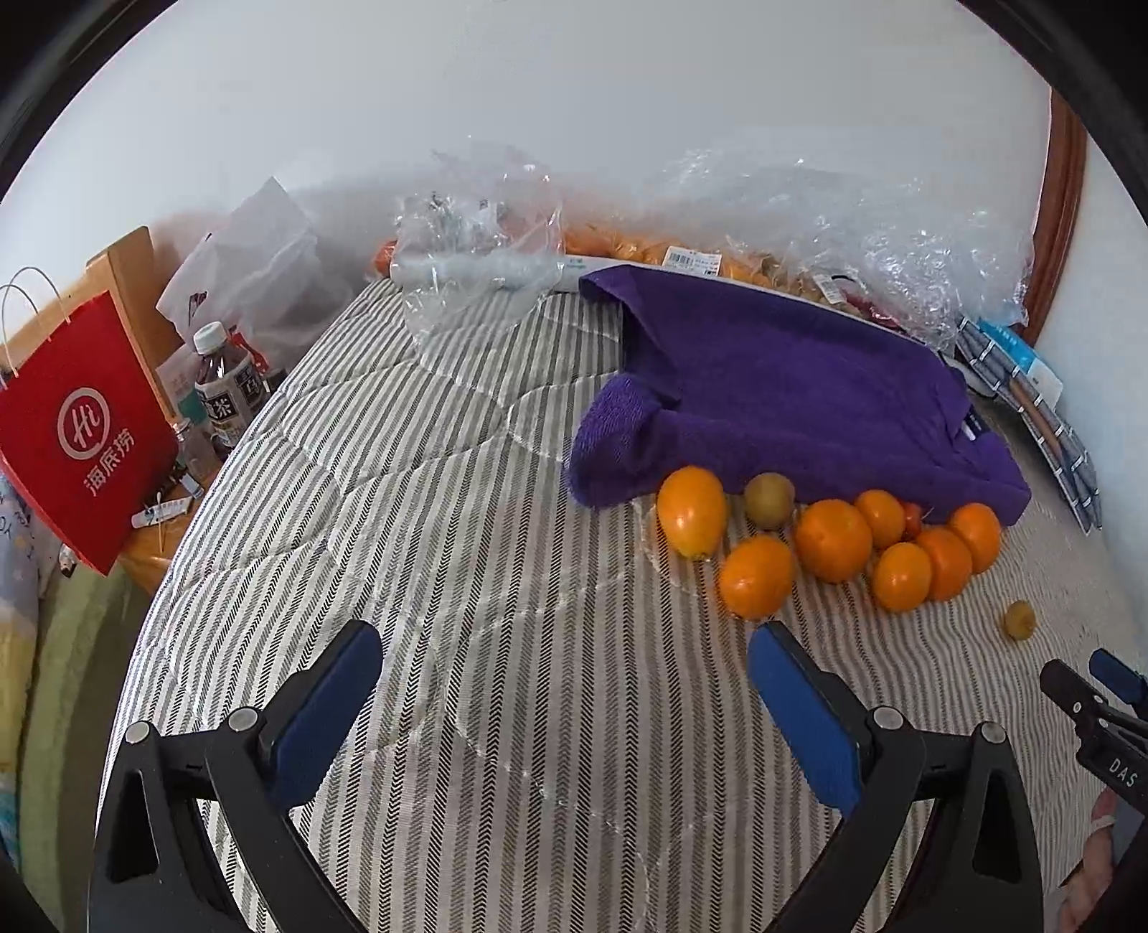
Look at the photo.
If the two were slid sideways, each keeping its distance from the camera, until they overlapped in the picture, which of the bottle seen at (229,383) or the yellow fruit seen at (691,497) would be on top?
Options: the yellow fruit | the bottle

the yellow fruit

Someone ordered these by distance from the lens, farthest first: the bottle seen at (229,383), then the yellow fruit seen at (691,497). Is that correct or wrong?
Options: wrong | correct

correct

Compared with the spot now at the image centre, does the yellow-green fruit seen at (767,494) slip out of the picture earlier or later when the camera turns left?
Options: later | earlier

earlier

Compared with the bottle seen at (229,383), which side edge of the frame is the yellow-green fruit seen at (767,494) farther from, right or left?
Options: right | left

left

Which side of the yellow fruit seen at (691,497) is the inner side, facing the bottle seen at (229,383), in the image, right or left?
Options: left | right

left

